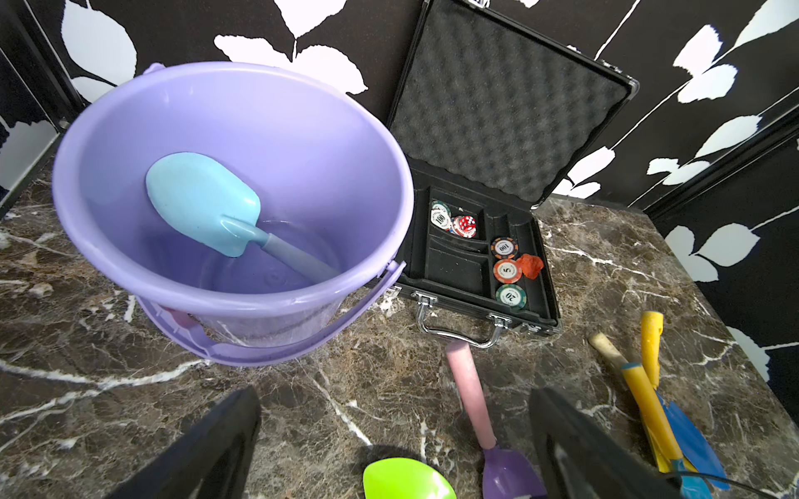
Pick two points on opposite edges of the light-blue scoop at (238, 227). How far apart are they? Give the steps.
True size: about 5.8 cm
Endpoints: (220, 252), (260, 201)
Apparent size = sqrt((260 - 220)^2 + (252 - 201)^2) = 65 px
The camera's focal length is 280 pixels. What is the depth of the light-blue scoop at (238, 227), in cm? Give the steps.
Distance = focal length * true size / apparent size = 280 * 5.8 / 65 = 25.0 cm
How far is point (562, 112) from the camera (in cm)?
40.3
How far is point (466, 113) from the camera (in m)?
0.41
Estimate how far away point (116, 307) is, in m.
0.27
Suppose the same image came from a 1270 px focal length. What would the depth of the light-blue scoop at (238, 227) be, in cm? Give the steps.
Distance = focal length * true size / apparent size = 1270 * 5.8 / 65 = 113.3 cm
